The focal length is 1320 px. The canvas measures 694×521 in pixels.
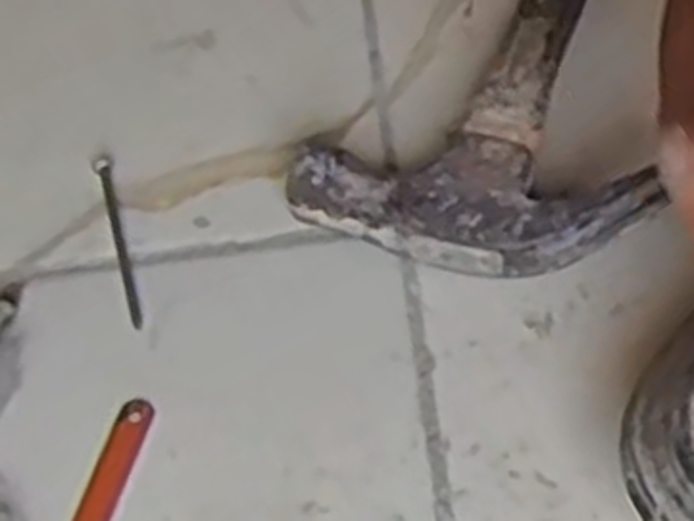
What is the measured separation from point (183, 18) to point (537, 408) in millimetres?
216

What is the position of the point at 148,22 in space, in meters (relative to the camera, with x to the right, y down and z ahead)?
(-0.077, -0.093, 0.524)

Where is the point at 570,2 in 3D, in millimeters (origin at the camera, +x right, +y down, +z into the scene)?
(81, -94, 480)

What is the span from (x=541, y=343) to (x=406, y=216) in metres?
0.06

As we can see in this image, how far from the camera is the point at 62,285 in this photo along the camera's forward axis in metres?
0.46

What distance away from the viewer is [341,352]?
43.5 cm

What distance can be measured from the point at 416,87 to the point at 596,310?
11.7 cm

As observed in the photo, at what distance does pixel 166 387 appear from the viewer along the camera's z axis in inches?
17.12

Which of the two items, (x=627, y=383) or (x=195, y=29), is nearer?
(x=627, y=383)

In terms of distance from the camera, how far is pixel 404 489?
15.99 inches

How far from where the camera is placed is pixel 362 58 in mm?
506

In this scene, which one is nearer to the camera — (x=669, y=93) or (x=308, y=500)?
(x=669, y=93)

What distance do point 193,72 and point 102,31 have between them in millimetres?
42

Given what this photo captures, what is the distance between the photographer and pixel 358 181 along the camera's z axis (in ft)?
1.45

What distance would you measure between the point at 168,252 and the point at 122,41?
104 mm

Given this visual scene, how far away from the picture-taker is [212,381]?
0.43 metres

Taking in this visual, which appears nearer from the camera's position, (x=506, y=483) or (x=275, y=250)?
(x=506, y=483)

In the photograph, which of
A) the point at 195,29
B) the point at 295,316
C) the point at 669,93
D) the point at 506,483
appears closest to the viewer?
the point at 669,93

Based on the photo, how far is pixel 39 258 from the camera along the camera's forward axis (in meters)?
0.47

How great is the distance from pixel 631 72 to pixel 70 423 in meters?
0.23

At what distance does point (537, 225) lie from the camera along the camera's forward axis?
0.43 metres

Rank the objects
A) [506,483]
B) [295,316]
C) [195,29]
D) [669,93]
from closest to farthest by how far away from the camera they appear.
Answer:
[669,93], [506,483], [295,316], [195,29]

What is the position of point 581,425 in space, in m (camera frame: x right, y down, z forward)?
(0.074, 0.052, 0.413)
